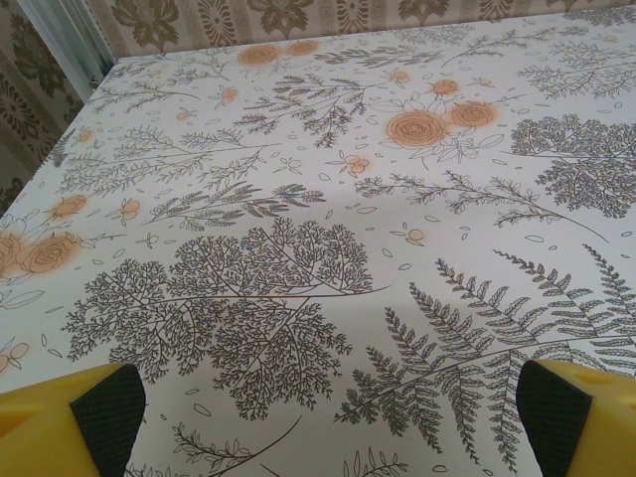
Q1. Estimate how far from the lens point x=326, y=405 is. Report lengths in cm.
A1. 15.6

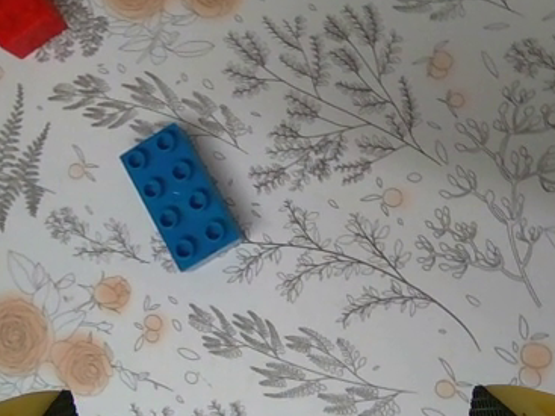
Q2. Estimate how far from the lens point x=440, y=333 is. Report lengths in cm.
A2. 27.1

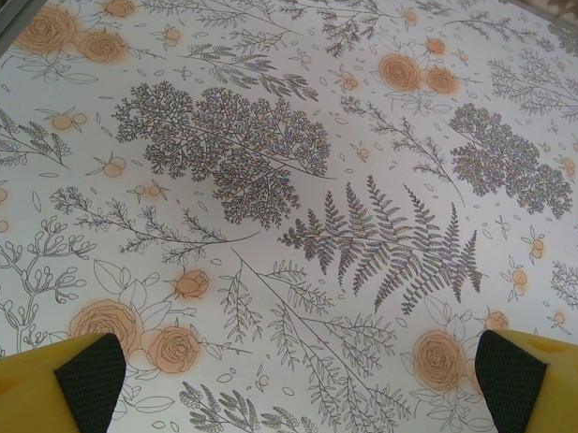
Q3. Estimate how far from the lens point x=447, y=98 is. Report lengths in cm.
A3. 32.4

